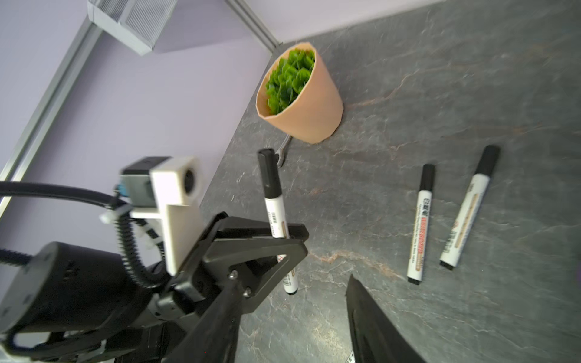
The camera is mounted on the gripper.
- Lining up with the black cap seen at (491, 153) — what's the left/right and up/down move for the gripper?
A) right 22 cm, up 1 cm
B) left 22 cm, up 1 cm
- A
- Tell me whether the tan pot seen at (309, 120) is left or right of the end effector.
A) left
B) right
- B
- How far past the fingertips, in the pointing direction, is the tan pot seen at (309, 120)?
A) 49 cm
B) 28 cm
- B
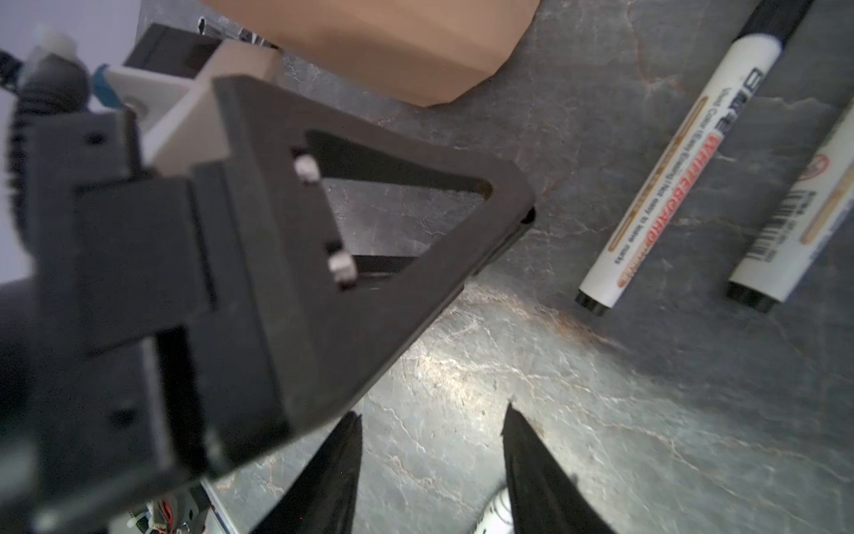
- Lining up with the marker pen seen at (751, 56) — what's the left/right and up/down move for the gripper?
A) left 11 cm, down 10 cm
B) right 11 cm, up 10 cm
C) right 11 cm, down 10 cm
D) left 11 cm, up 10 cm
- B
- Tell me whether the black pen cap seen at (775, 19) is left or right of the end effector.
A) right
B) left
- A
- How far past the fingertips, in the pointing direction, is the marker pen seen at (751, 56)?
A) 6 cm
B) 3 cm
- A
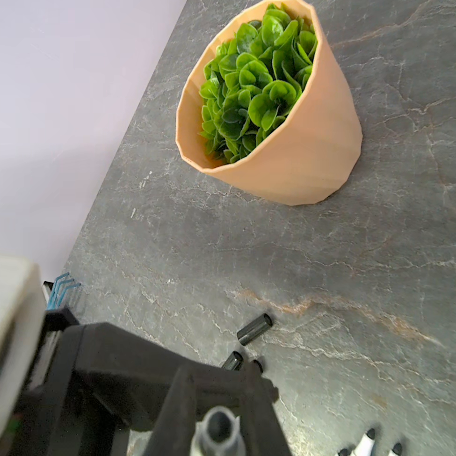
- Lining up with the green plant seen at (258, 72) — what's the left/right and up/down move for the gripper?
A) right 3 cm, up 6 cm
B) left 3 cm, up 6 cm
C) right 3 cm, down 6 cm
D) left 3 cm, down 6 cm
- A
- Tell me whether the peach pot seen at (301, 163) is left or right of the end effector.
A) right
B) left
- A
- How far past the fingertips, in the pointing direction, is the green plant seen at (258, 72)?
A) 18 cm
B) 34 cm
- A
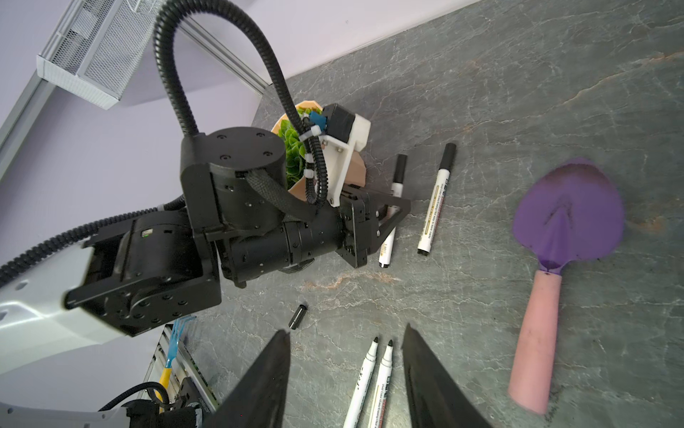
- Lining up with the pen cap seen at (450, 150) — what's the left/right and up/down move for the gripper?
A) left 13 cm, up 1 cm
B) right 13 cm, up 1 cm
- B
- Tell me whether the plant pot seen at (355, 177) is left or right of the end effector.
A) left
B) right
- B
- How far past the fingertips, in the pointing direction, is the pink-handled purple scoop seen at (568, 220)?
A) 11 cm
B) 6 cm
- A
